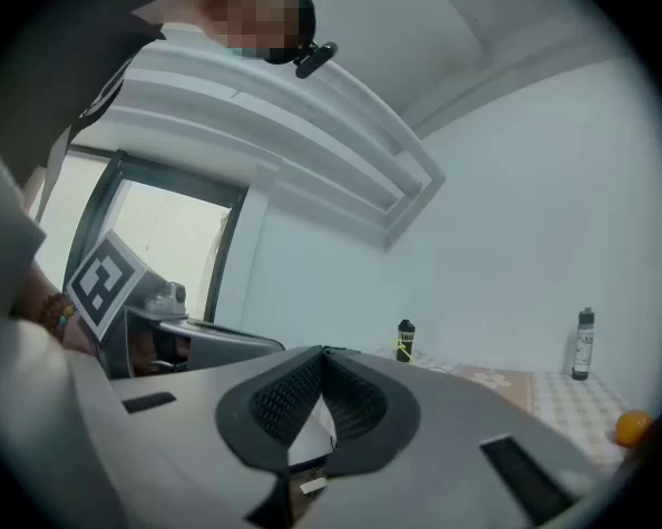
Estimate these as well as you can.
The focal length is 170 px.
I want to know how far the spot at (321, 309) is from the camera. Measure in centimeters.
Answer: 87.9 centimeters
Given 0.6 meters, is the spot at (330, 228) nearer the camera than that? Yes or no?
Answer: No
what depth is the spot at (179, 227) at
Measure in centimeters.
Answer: 64.3 centimeters
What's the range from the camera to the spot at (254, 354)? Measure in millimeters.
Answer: 114 millimeters
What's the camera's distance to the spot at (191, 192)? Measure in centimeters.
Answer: 66.6 centimeters
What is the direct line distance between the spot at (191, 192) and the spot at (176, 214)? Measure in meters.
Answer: 0.138 meters
